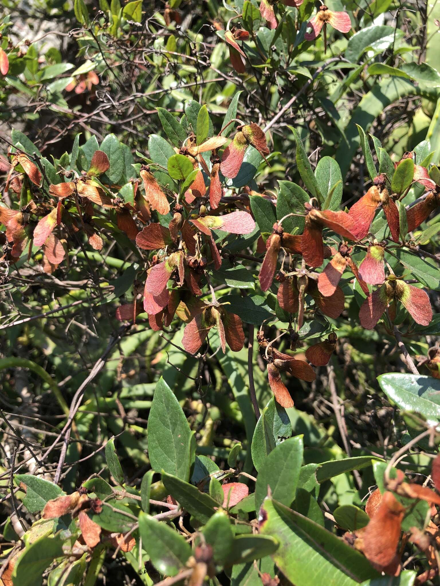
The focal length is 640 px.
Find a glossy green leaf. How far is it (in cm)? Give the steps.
Position in the image: (169, 434)
Opposite edges: (161, 376), (175, 475)
Size in pixels = √((175 - 161)² + (475 - 376)²) = 100 px
Physical size ≈ 3.7 cm
Depth = focal length × physical size / size in pixels = 640 × 3.7 / 100 = 23.7 cm
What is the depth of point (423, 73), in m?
0.34
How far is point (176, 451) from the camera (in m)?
0.23
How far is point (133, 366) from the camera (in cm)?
40.7
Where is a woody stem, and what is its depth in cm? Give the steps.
Position in the image: (251, 371)
Opposite edges: (249, 324), (257, 419)
Size in pixels = √((257 - 249)² + (419 - 324)²) = 95 px
Physical size ≈ 4.2 cm
Depth = focal length × physical size / size in pixels = 640 × 4.2 / 95 = 28.3 cm
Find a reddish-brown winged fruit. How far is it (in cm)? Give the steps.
Position in the image: (383, 531)
Opposite edges: (375, 563), (392, 493)
Size in pixels = √((392 - 375)² + (563 - 493)²) = 72 px
Physical size ≈ 2.1 cm
Depth = focal length × physical size / size in pixels = 640 × 2.1 / 72 = 18.7 cm
